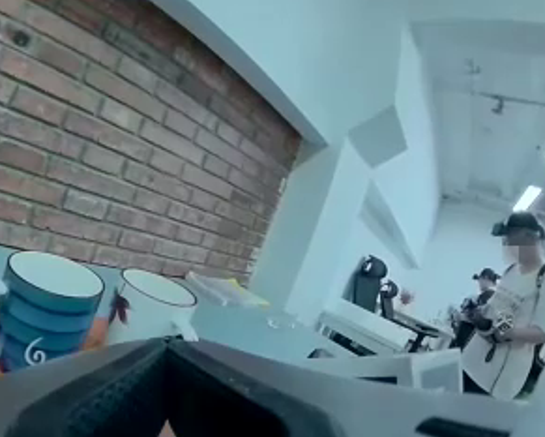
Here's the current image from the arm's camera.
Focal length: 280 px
Which sits in front relative to the camera, pixel (414, 119) or pixel (30, 306)? -> pixel (30, 306)
Find the real distance, not the image one, between pixel (30, 306) and pixel (356, 227). I need it in feet. -> around 6.9 feet
How far are pixel (414, 119) and pixel (392, 220) from each other? I need it in feet. -> around 3.9 feet
Let me know the depth of pixel (8, 68). I need it in feet. -> around 1.1 feet
